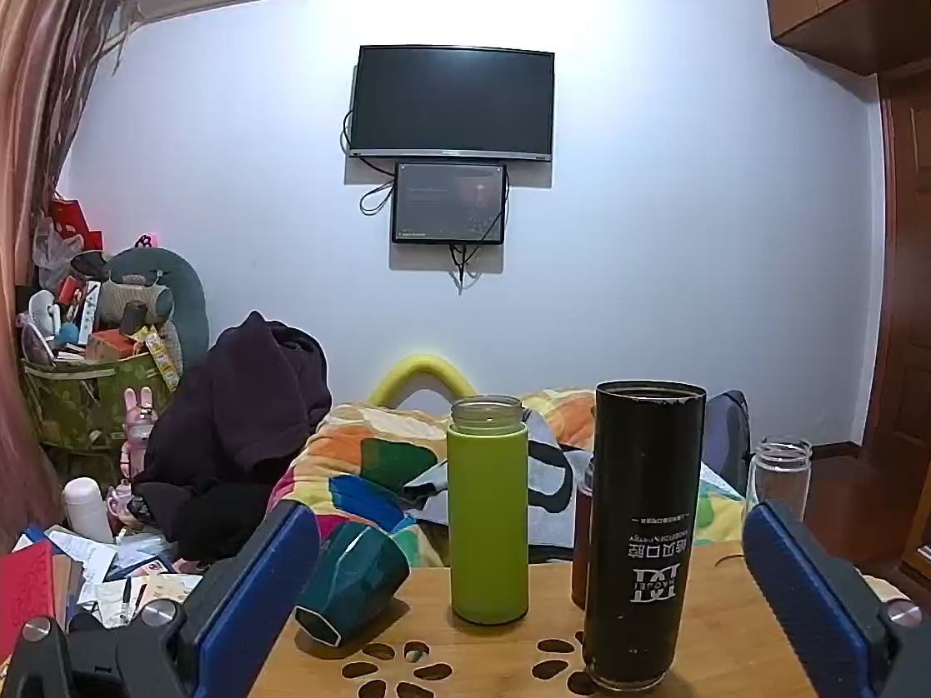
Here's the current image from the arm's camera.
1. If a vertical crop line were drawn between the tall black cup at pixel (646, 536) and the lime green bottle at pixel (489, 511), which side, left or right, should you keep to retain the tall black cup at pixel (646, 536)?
right
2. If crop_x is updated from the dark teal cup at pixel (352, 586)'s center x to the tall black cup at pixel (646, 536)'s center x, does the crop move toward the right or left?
right
